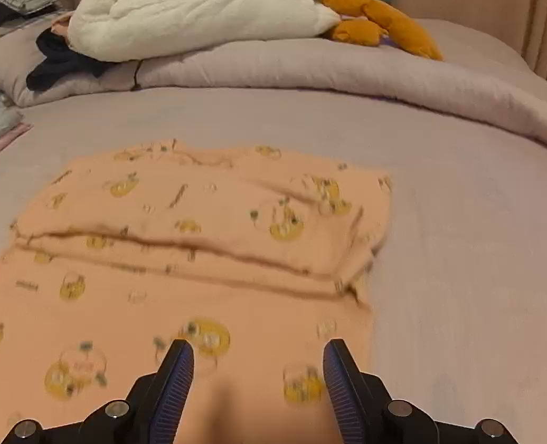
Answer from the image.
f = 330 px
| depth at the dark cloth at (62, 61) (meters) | 0.502 |
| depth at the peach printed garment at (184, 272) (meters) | 0.205 |
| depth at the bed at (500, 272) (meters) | 0.203 |
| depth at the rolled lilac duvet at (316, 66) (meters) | 0.462 |
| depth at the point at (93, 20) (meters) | 0.427 |
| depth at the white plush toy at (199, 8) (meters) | 0.440 |
